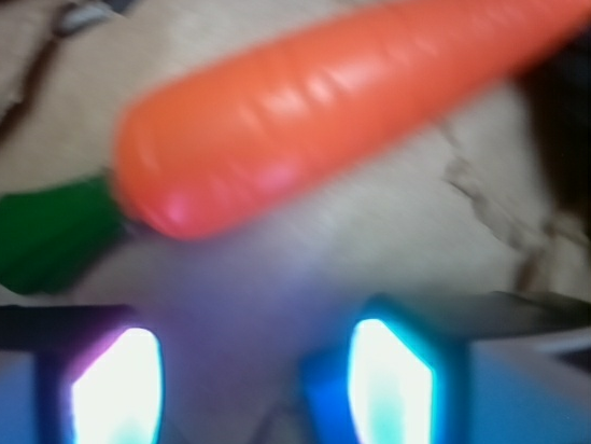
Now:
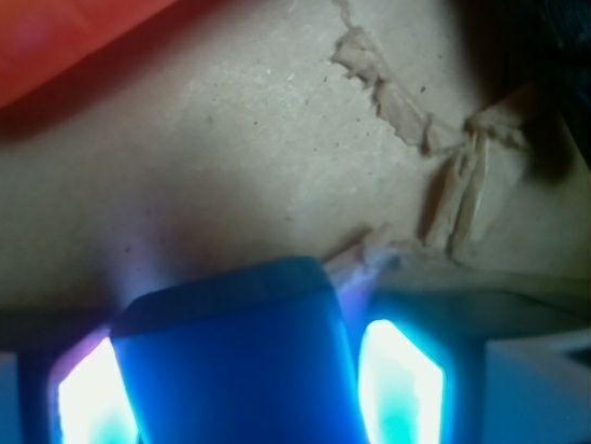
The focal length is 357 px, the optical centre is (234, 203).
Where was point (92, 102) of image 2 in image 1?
[271, 213]
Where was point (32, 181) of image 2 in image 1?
[225, 268]
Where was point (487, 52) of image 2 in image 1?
[558, 170]
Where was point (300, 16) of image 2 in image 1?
[423, 151]
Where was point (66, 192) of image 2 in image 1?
[249, 276]
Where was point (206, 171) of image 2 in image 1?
[352, 262]
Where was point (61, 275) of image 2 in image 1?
[241, 336]
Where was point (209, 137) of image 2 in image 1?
[355, 238]
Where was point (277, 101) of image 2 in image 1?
[405, 212]
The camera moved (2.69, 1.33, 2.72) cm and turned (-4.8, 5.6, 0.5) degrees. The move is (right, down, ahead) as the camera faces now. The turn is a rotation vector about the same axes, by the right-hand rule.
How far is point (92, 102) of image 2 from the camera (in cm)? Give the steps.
Same point in image 1: (271, 213)
Lens distortion: small
With the camera's turn undone = (271, 213) rotated by (4.8, -5.6, -0.5) degrees = (236, 183)
Parallax in x = 236 - 92 = 144 px
Pixels from centre = 236 - 234 = 2 px
Depth = (focal length * move right - pixels from centre * move ahead) / parallax = (357 * 2.69 - 2 * 2.72) / 144 = (960.33 - 5.44) / 144 = 954.89 / 144 = 6.6 cm
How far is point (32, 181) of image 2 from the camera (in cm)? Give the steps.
Same point in image 1: (225, 268)
Lens distortion: small
With the camera's turn undone = (225, 268) rotated by (4.8, -5.6, -0.5) degrees = (191, 238)
Parallax in x = 191 - 32 = 159 px
Pixels from centre = 191 - 234 = -43 px
Depth = (focal length * move right - pixels from centre * move ahead) / parallax = (357 * 2.69 - (-43) * 2.72) / 159 = (960.33 - (-116.96)) / 159 = 1077.29 / 159 = 6.8 cm
